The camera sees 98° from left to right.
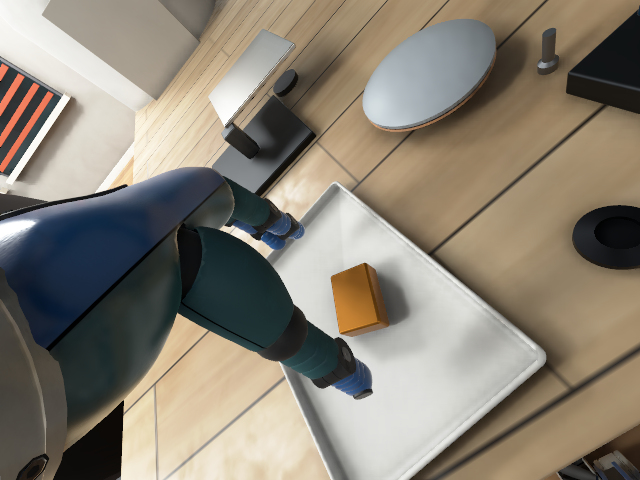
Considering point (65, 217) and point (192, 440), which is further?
point (192, 440)

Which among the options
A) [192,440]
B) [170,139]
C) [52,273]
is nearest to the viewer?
[52,273]

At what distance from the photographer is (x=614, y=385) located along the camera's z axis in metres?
0.126

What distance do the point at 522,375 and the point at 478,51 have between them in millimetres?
217

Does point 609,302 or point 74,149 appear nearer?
point 609,302

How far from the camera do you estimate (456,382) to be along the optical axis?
158mm

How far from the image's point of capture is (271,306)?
0.301 feet

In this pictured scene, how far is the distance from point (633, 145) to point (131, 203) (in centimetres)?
24.4

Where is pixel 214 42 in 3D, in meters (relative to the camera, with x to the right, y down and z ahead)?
(-0.300, -0.562, 0.786)

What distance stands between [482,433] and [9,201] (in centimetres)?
118.3

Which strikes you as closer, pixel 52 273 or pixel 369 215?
pixel 52 273

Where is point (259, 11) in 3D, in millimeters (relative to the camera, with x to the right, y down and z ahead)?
(-143, -539, 652)

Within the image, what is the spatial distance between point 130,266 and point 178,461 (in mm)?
301

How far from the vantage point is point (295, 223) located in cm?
19.2

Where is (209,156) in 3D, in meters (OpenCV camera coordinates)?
(-0.198, -0.150, 0.495)

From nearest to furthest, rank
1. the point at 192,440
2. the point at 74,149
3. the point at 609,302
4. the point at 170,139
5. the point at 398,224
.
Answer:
1. the point at 609,302
2. the point at 398,224
3. the point at 192,440
4. the point at 170,139
5. the point at 74,149

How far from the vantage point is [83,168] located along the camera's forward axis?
12.814 feet

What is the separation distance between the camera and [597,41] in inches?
7.38

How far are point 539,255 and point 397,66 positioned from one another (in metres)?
0.187

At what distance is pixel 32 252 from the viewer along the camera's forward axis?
50mm

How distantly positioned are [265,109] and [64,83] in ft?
14.564

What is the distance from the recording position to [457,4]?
0.915 ft

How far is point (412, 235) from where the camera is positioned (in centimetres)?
21.1
